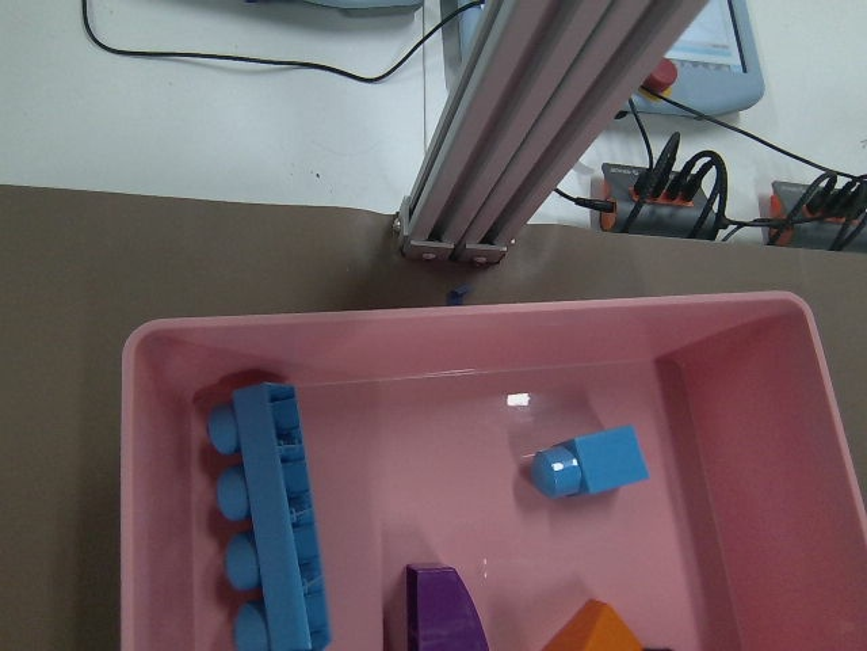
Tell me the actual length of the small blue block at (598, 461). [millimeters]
62 mm
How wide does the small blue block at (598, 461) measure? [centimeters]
3.0 cm
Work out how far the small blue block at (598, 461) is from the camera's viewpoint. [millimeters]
346 mm
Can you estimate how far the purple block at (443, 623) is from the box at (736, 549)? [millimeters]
186 mm
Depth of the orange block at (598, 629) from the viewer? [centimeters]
32.5 cm
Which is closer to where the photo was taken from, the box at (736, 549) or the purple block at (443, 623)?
the purple block
